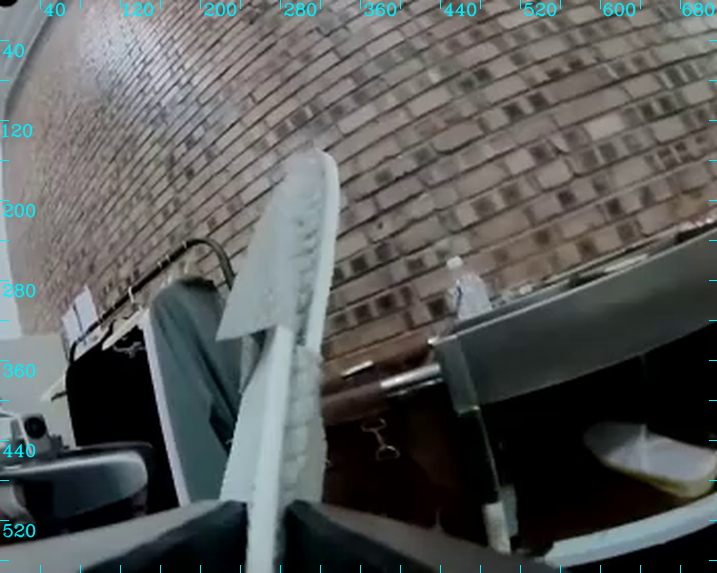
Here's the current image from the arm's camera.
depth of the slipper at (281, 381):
104 millimeters
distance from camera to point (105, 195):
1216 millimeters
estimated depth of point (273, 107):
944 millimeters
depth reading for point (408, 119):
827 millimeters
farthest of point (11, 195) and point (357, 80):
Point (11, 195)
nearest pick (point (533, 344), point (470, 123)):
Point (533, 344)
